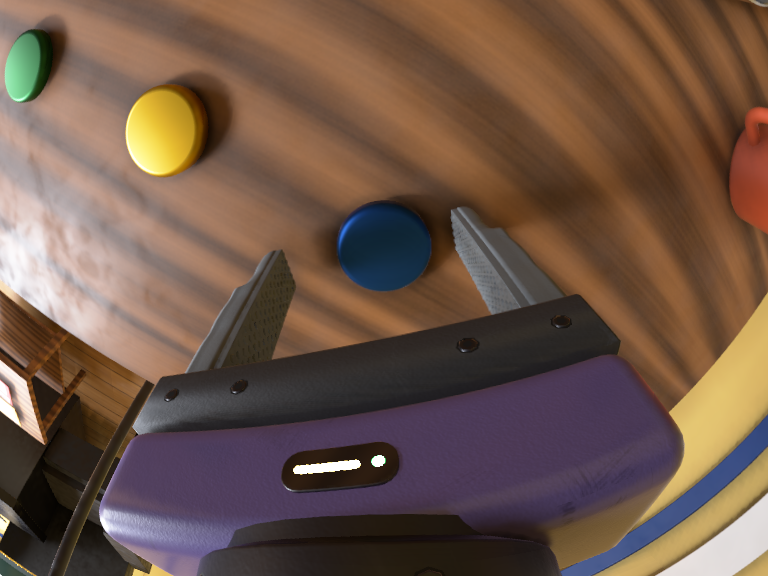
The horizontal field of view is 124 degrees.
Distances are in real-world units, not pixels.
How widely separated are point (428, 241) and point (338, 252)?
1.90 inches

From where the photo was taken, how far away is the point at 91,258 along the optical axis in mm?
188

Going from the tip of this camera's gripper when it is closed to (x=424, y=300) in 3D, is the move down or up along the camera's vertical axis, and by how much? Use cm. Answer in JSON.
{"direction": "down", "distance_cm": 2.8}

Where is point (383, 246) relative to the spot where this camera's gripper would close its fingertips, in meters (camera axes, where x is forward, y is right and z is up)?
(0.001, 0.007, 0.001)

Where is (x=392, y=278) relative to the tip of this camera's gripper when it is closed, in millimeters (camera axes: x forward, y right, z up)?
(11, 12, -15)

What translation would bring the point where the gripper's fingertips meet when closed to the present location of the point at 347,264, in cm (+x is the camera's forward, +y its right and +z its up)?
(0.5, -1.2, -0.8)

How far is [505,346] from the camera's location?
0.066 meters

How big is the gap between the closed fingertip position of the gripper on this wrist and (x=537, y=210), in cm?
9.9

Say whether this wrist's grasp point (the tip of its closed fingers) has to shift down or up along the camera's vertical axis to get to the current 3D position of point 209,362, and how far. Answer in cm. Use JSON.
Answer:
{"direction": "down", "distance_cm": 4.4}

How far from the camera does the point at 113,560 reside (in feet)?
4.076

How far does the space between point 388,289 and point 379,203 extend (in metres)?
0.049

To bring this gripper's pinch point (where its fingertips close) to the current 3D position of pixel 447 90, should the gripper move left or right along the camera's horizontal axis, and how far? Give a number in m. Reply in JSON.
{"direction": "right", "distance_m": 0.039}

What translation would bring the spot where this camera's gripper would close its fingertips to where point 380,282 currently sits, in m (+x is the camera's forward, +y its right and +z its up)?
(0.012, 0.005, -0.017)

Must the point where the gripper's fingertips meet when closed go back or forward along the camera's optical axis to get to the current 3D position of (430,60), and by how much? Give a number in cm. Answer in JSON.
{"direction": "back", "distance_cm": 3.6}

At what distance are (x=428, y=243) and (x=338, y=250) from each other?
4.8 centimetres

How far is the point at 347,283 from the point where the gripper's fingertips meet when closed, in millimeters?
31

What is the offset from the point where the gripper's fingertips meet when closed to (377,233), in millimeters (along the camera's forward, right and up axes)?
(-2, 4, 8)

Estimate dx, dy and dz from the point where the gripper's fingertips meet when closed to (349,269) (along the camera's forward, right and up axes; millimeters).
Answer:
(7, -11, -10)

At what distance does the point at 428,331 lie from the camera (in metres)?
0.076

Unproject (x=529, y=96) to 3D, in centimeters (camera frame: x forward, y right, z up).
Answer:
(15.6, 7.7, 10.1)
